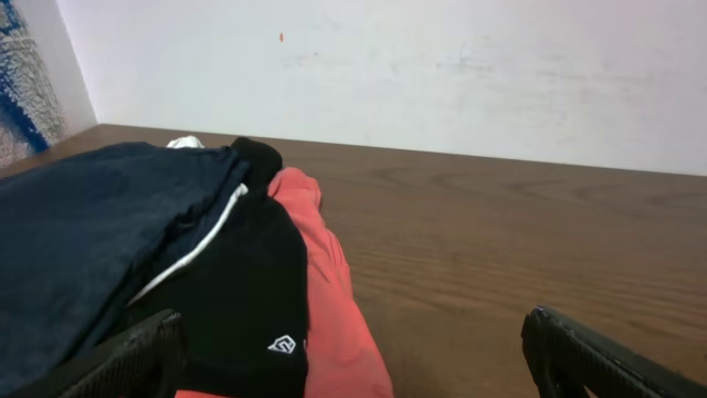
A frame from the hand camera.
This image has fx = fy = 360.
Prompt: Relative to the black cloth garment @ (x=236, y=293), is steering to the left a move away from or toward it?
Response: toward

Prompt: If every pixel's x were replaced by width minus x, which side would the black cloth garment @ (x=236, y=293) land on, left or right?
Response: right

